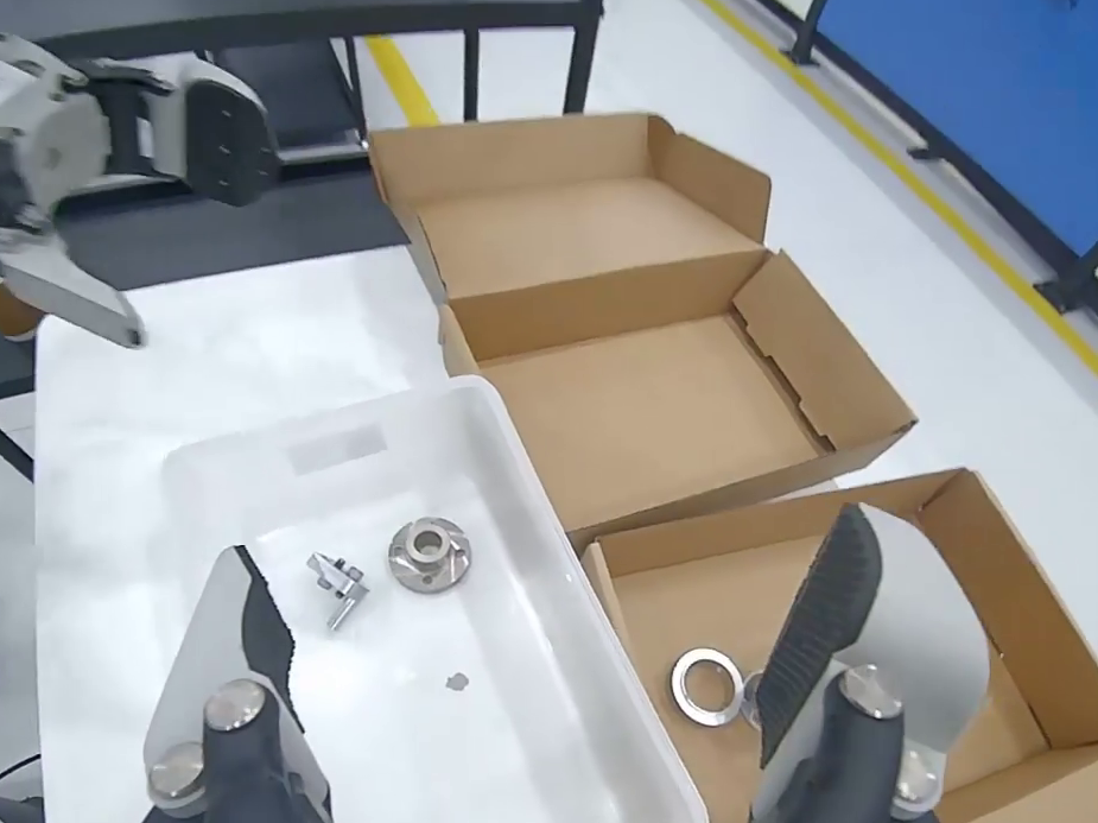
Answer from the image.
the flanged hub at (429, 554), width
A) 10 centimeters
B) 5 centimeters
B
Tell me how far into the scene the flanged hub at (429, 554) sits, measured from the camera.
A) 66 centimeters
B) 39 centimeters
B
